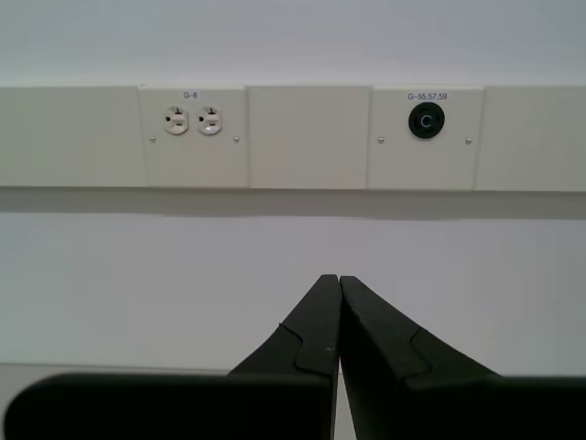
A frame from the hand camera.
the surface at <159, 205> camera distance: 52.9 centimeters
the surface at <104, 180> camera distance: 48.7 centimeters
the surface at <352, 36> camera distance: 45.1 centimeters
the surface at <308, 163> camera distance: 46.2 centimeters
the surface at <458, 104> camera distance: 43.0 centimeters
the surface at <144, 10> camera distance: 45.6 centimeters
